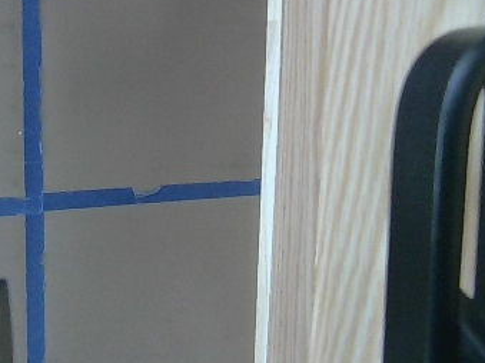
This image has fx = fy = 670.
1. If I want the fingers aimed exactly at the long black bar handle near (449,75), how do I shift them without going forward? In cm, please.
right 4.3 and up 5.6
